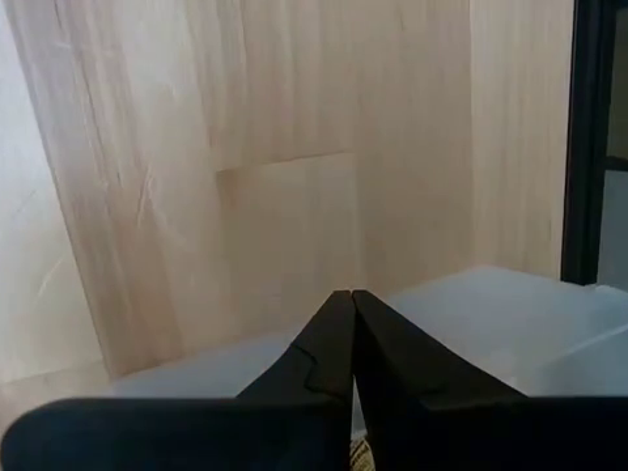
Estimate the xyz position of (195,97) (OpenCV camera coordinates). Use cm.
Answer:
(-3.6, -4.2, 12.9)

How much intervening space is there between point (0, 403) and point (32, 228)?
6.0 centimetres

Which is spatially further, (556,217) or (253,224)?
(556,217)

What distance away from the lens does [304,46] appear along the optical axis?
0.14m

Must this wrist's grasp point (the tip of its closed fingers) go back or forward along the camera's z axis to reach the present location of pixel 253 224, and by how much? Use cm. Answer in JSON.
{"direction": "forward", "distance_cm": 3.4}

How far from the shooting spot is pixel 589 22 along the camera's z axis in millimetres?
158

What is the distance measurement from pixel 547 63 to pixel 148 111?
0.477ft

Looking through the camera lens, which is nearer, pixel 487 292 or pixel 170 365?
pixel 170 365

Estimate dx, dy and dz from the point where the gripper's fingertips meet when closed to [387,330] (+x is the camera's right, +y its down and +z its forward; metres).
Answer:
(0.006, -0.002, -0.030)

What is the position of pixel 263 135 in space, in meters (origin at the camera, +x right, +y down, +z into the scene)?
(-0.016, -0.032, 0.138)

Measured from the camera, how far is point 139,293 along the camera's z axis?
0.14 m

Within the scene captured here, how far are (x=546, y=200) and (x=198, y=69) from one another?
145 mm

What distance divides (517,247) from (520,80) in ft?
0.22

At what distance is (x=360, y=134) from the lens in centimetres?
14.7

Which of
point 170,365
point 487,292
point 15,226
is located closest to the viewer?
point 15,226

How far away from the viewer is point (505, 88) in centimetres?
15.9

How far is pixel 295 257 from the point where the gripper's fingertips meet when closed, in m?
0.05

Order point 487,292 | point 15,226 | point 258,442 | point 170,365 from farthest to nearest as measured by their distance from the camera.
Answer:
point 487,292 → point 170,365 → point 15,226 → point 258,442

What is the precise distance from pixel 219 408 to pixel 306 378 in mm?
29

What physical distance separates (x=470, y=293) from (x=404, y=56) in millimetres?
92

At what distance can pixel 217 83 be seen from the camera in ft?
0.43

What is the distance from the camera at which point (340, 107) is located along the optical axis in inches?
5.63

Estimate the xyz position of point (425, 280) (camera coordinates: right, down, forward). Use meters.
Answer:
(0.044, 0.018, 0.169)

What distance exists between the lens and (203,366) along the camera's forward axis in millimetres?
146

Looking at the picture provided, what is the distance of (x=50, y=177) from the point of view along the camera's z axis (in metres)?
0.12

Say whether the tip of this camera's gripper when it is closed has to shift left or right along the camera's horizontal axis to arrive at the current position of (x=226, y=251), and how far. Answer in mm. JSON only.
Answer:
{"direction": "left", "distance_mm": 37}

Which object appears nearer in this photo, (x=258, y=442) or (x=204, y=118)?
(x=258, y=442)
